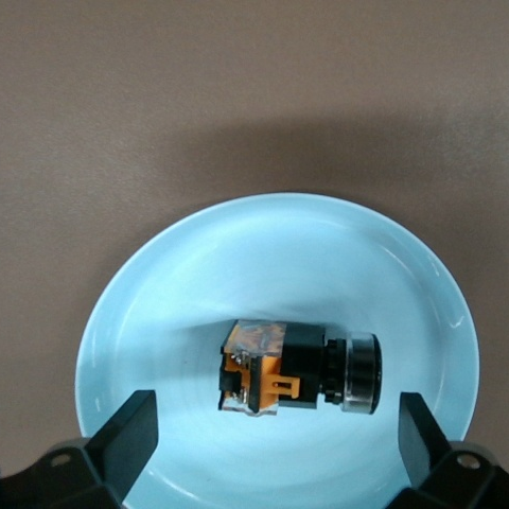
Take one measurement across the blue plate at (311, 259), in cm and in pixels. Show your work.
Actual size ≈ 18.0 cm
Edges: (80, 351), (477, 351)
Size in the image = 477 - 80 = 397 px
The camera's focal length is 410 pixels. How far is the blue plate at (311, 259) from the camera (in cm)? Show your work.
Distance = focal length · actual size / size in the image = 410 · 18.0 / 397 = 18.6 cm
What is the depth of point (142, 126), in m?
0.175
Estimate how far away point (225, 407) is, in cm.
17.0
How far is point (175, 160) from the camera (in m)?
0.179
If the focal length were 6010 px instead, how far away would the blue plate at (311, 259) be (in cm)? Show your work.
Distance = focal length · actual size / size in the image = 6010 · 18.0 / 397 = 272.5 cm
